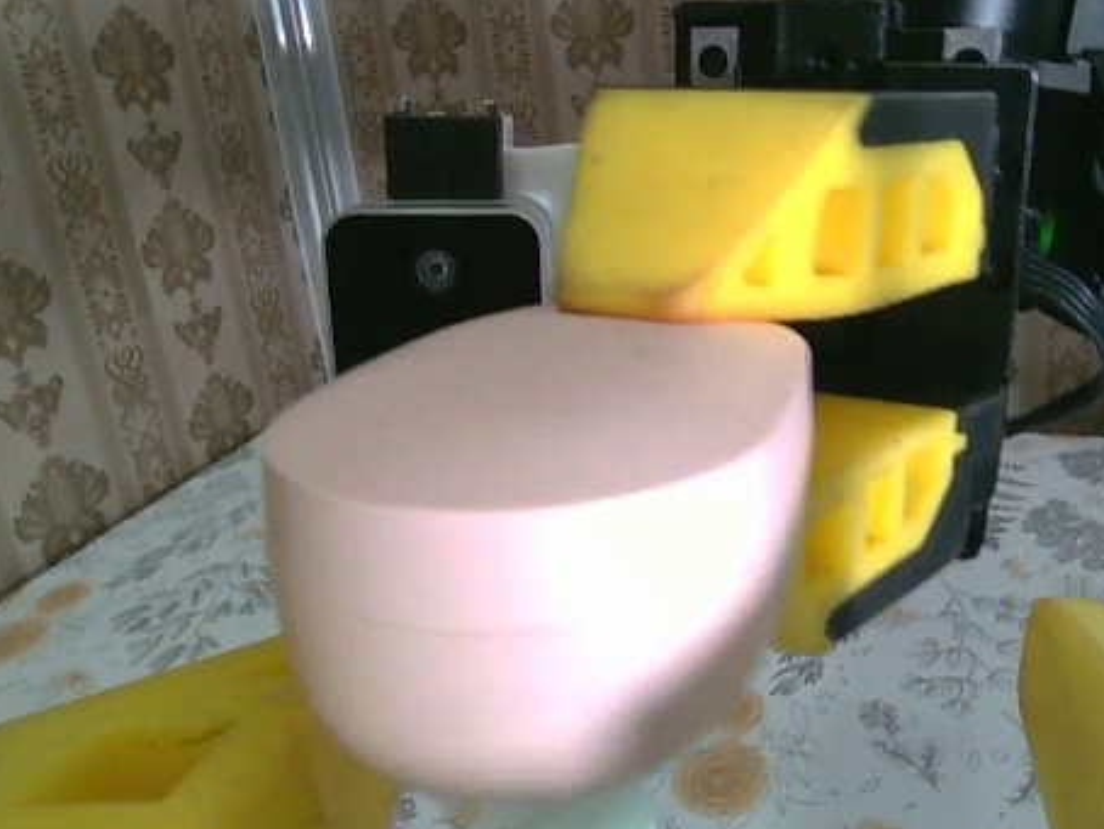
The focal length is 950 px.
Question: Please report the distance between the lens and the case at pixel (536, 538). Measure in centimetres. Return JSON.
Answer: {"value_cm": 5.7}

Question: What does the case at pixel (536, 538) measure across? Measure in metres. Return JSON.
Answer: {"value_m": 0.039}

